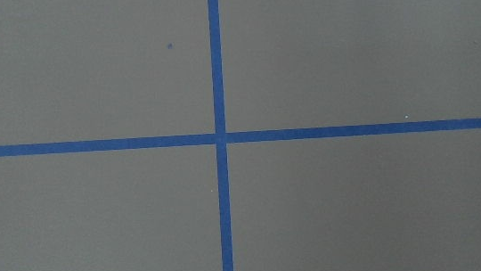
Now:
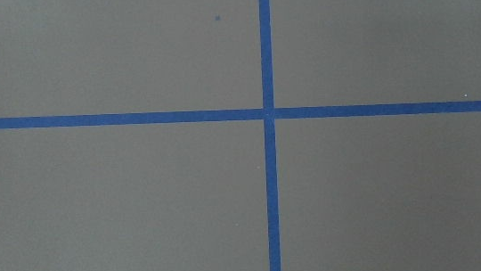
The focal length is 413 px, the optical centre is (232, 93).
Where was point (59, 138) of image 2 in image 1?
[13, 167]
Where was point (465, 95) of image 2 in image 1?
[405, 117]
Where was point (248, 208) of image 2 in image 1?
[202, 230]
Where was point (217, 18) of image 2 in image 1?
[169, 46]
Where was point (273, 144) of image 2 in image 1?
[226, 168]
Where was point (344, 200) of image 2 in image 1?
[293, 219]
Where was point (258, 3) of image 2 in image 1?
[209, 31]
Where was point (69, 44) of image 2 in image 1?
[21, 73]
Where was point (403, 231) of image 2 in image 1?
[349, 247]
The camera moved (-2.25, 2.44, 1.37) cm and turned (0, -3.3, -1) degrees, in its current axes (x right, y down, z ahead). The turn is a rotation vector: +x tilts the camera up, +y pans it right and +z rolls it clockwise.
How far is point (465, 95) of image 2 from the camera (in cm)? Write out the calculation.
Same point in image 1: (405, 117)
Lens distortion: small
Corrected for the turn = (405, 117) rotated by (0, 3.3, 1) degrees = (433, 121)
Disparity in x = 433 - 465 = -32 px
Pixels from centre = 433 - 232 = 201 px
Depth = (focal length * move right - pixels from centre * move ahead) / disparity = (413 * (-2.25) - 201 * 1.37) / (-32) = (-929.25 - 275.37) / (-32) = -1204.62 / (-32) = 37.6 cm
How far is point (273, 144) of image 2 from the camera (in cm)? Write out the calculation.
Same point in image 1: (226, 168)
Lens distortion: small
Corrected for the turn = (226, 168) rotated by (0, 3.3, 1) degrees = (248, 168)
Disparity in x = 248 - 273 = -25 px
Pixels from centre = 248 - 232 = 16 px
Depth = (focal length * move right - pixels from centre * move ahead) / disparity = (413 * (-2.25) - 16 * 1.37) / (-25) = (-929.25 - 21.92) / (-25) = -951.17 / (-25) = 38.0 cm
